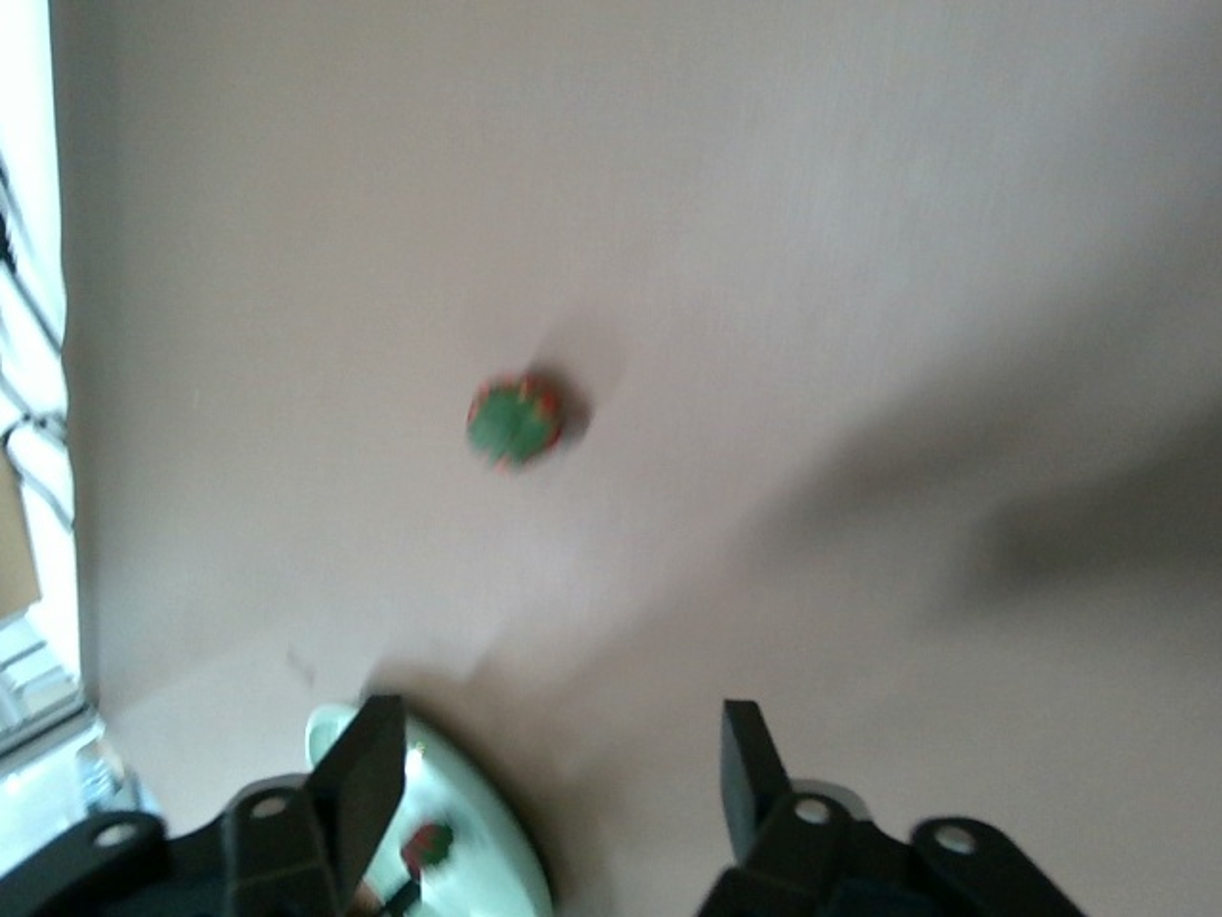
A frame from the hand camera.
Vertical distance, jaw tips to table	92 mm
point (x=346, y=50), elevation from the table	0 mm
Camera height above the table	184 mm
